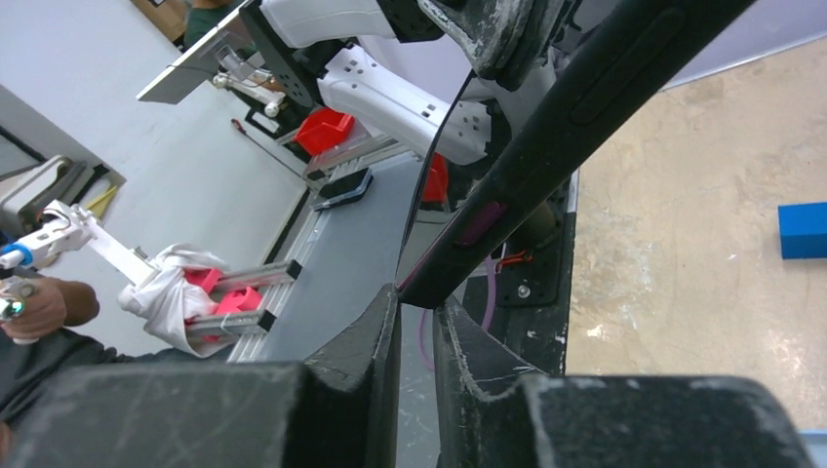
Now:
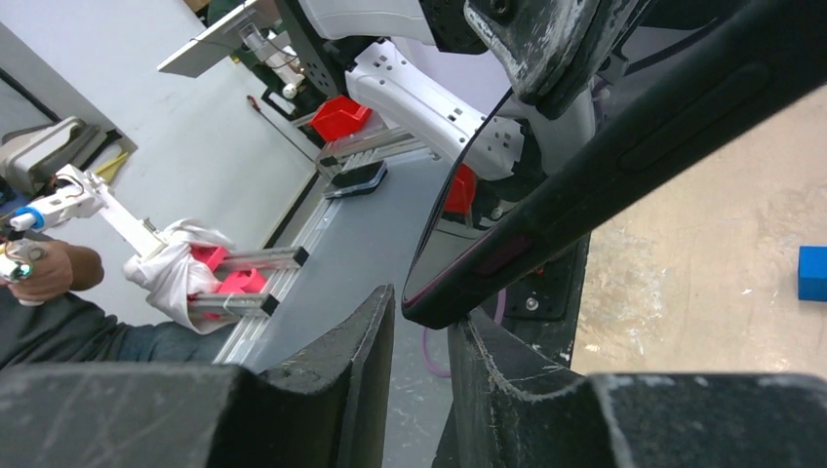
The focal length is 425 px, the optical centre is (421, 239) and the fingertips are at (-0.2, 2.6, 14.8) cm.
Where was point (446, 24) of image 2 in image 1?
[399, 12]
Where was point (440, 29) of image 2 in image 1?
[395, 18]
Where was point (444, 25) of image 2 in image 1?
[397, 13]
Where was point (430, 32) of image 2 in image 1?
[388, 24]
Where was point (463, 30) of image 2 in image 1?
[418, 17]
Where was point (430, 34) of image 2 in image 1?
[389, 26]
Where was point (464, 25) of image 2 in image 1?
[418, 13]
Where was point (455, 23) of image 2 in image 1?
[409, 11]
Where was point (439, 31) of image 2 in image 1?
[394, 20]
